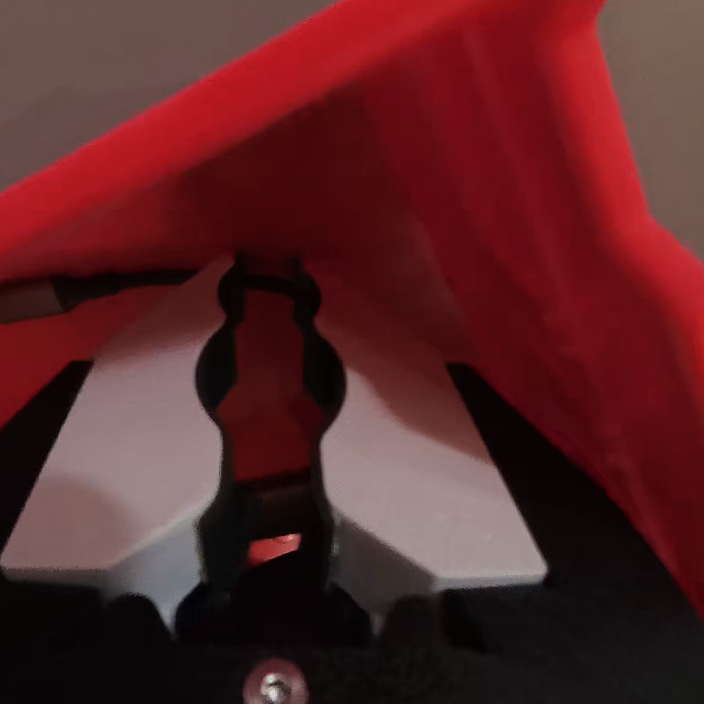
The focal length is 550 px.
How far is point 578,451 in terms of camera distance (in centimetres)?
11.3

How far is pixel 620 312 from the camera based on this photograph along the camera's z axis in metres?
0.06

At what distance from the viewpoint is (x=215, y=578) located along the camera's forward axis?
0.20 metres

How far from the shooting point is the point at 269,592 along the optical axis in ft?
0.64

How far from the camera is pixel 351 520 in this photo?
73 millimetres

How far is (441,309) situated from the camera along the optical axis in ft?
0.54

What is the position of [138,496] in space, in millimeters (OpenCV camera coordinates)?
(-29, 18, 70)

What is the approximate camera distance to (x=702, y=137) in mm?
149

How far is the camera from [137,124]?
0.04m

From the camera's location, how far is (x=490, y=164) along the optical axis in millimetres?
74

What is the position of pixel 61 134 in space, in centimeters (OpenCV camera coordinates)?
(-7.7, -5.8, 12.9)

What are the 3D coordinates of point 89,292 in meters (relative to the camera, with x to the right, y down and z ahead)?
(-0.076, -0.018, 0.146)
